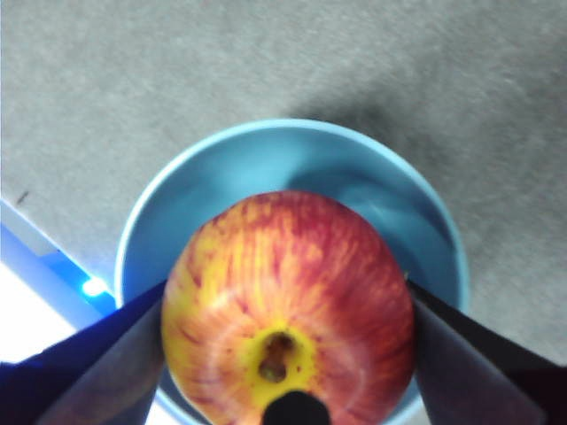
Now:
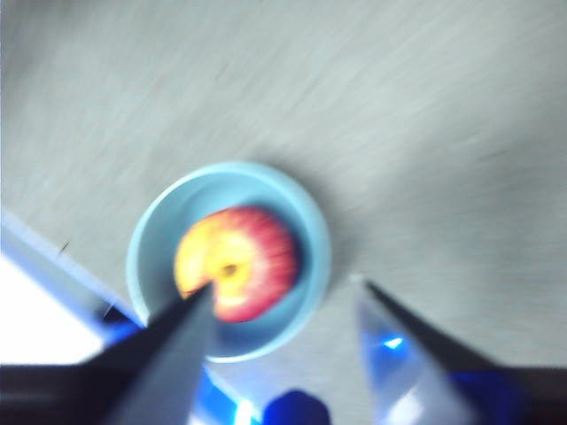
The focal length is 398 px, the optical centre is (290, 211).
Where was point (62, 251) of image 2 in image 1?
[20, 201]
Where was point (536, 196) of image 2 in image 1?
out of view
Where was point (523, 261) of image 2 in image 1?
out of view
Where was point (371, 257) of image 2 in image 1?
[496, 281]
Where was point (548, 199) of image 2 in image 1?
out of view
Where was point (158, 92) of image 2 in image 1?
out of view
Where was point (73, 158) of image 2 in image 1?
[33, 55]
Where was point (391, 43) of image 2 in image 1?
out of view
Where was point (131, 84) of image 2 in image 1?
out of view
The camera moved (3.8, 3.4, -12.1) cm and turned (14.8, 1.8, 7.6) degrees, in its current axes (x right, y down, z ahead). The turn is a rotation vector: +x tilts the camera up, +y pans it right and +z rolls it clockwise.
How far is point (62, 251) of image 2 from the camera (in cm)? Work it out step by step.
Match in image 1: (20, 201)
Lens distortion: small
Corrected for the turn = (20, 201) rotated by (-14.8, -1.8, -7.6) degrees = (-2, 346)
Shift in y = 346 − 251 = 95 px
Pixels from centre = 346 − 211 = 135 px
Depth = (focal length × move down − pixels from centre × move ahead) / shift = (398 × 3.4 − 135 × (-12.1)) / 95 = (1353.2 − (-1633.5)) / 95 = 2986.7 / 95 = 31.4 cm
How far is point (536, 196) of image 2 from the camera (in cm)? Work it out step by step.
Match in image 1: out of view, so can't triangulate
Depth ≈ 30.3 cm
